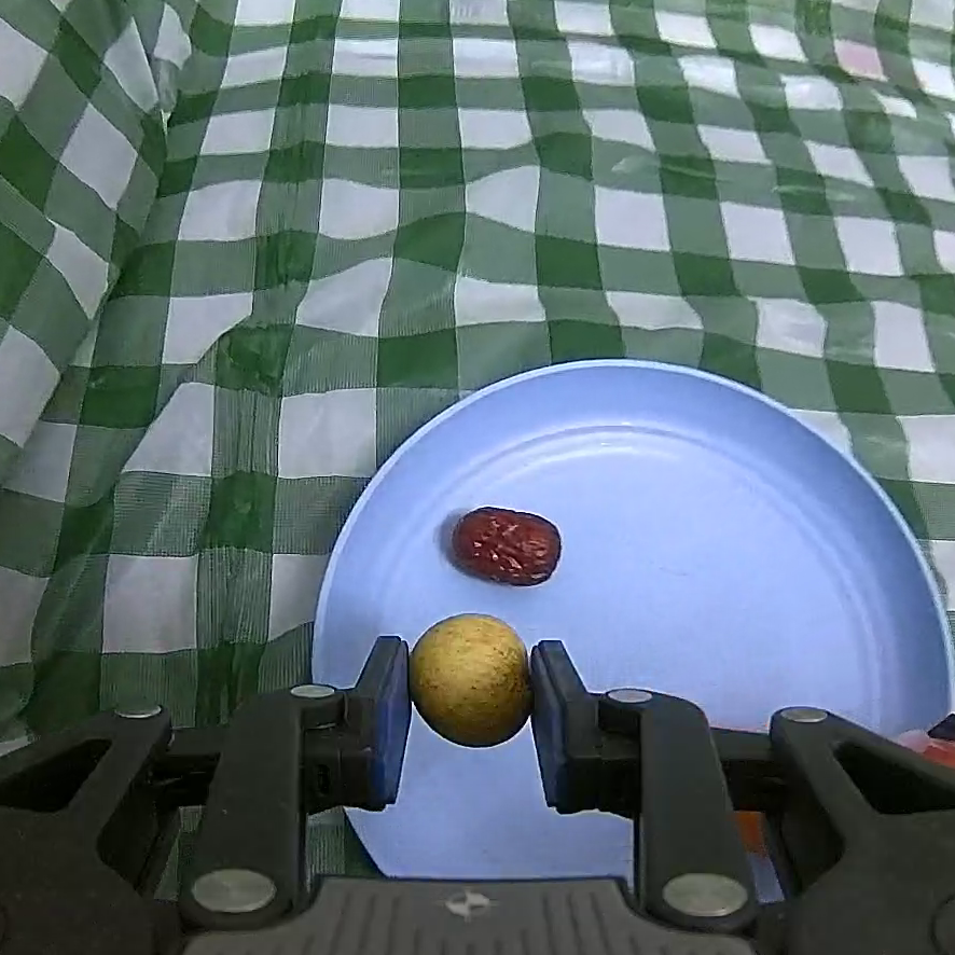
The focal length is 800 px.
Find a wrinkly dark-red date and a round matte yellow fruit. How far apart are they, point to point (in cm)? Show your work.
Wrinkly dark-red date: pixel (506, 547), depth ≈ 23.4 cm
Round matte yellow fruit: pixel (470, 678), depth ≈ 13.1 cm
Offset across the image ≈ 1.5 cm
Depth offset = 23.4 - 13.1 = 10.3 cm
Total distance = √(offset across the image² + depth offset²) = √(1.5² + 10.3²) = 10.4 cm
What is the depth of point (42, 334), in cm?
21.3
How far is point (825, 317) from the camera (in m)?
0.317
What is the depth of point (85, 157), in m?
0.252
